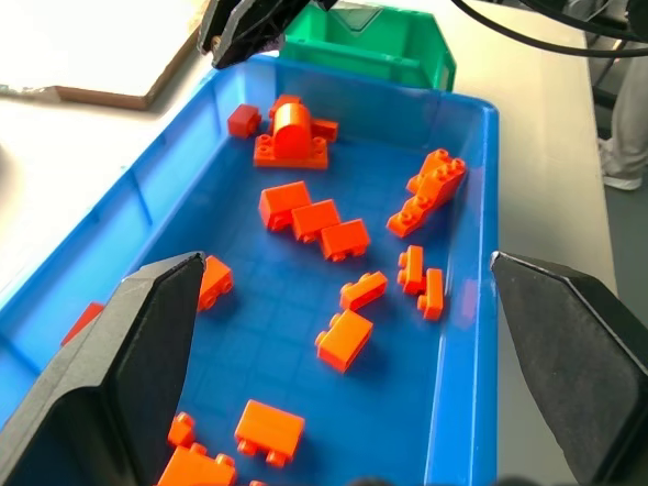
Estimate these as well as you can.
### What's the front-to-back distance from pixel (36,319) to pixel (167,170), relative to the camera?
0.089 meters.

### How far does pixel (257,152) lie from the point of view of this shot?
0.356 meters.

### How far away does pixel (417,335) sit from the point where this was shot?
0.264 meters.

### Is the camera closer to pixel (14,102) than to pixel (558,228)?
No.

